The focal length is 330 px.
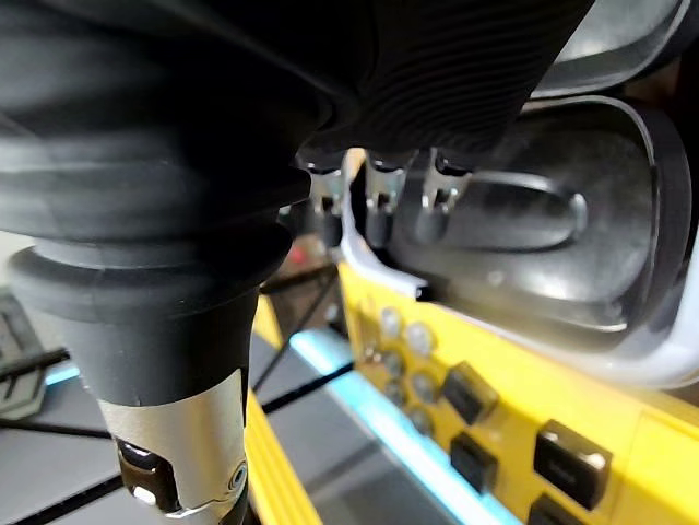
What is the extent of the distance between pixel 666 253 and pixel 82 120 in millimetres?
231

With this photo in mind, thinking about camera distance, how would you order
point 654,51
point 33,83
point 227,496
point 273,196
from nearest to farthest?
1. point 33,83
2. point 273,196
3. point 227,496
4. point 654,51

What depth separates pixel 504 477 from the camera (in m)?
0.680

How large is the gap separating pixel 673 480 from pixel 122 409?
641mm

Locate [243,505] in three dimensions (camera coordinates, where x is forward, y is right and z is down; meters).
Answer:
(0.096, -0.028, 0.067)

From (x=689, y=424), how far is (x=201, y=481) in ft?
2.024

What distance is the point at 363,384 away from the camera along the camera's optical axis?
1060 millimetres

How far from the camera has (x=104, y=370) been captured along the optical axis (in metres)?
0.062

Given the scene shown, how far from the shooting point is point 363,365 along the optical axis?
1026mm

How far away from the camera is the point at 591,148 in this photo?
18.6 cm

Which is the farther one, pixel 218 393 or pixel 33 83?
pixel 218 393

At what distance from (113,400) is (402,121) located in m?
0.094

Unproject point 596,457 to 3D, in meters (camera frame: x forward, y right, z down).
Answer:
(0.501, 0.392, 0.276)

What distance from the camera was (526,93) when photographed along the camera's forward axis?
0.083 metres

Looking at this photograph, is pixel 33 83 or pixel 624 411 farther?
pixel 624 411

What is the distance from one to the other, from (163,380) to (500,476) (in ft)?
2.706

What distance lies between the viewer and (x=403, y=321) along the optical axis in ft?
2.647

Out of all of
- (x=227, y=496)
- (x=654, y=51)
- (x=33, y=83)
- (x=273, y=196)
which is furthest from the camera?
(x=654, y=51)

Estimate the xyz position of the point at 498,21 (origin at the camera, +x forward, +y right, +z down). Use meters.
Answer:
(0.061, 0.029, -0.047)

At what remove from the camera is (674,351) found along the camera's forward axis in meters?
0.167

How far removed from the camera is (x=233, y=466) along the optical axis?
0.086 m

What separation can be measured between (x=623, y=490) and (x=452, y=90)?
0.668m
